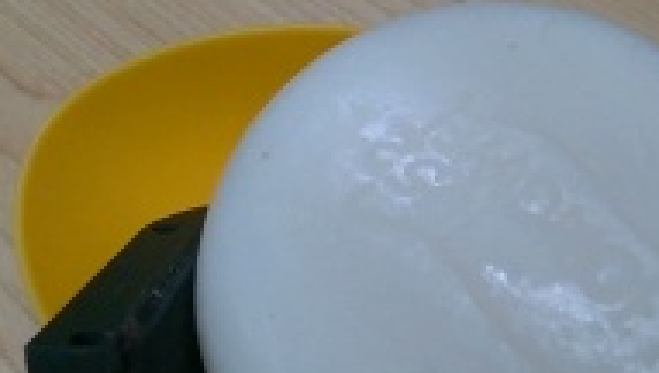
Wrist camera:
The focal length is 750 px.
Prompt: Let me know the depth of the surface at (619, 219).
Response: The distance between the lens and the surface at (619, 219) is 2.6 in.

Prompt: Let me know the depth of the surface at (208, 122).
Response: The distance between the lens and the surface at (208, 122) is 5.1 in.

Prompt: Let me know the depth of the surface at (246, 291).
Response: The distance between the lens and the surface at (246, 291) is 2.8 in.

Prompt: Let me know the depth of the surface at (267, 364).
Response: The distance between the lens and the surface at (267, 364) is 2.7 in.

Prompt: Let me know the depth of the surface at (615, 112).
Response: The distance between the lens and the surface at (615, 112) is 2.8 in.

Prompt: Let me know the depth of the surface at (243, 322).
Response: The distance between the lens and the surface at (243, 322) is 2.7 in.

